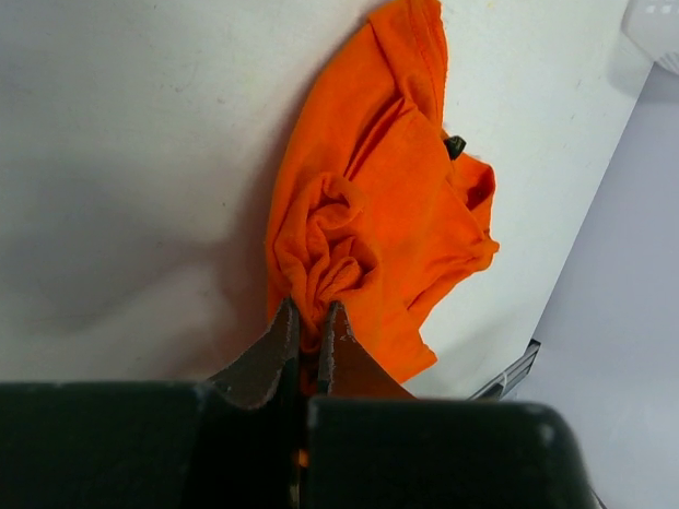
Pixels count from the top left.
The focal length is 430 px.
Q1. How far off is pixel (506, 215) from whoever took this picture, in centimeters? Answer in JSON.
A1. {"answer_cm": 41.0}

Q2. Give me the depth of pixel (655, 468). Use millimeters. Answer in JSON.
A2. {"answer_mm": 718}

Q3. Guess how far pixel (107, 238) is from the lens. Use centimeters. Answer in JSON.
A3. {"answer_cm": 14.0}

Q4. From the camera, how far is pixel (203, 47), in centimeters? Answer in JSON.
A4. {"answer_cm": 13.8}

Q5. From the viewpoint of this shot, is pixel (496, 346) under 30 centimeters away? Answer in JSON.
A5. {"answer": false}

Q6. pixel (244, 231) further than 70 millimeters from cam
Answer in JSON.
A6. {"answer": true}

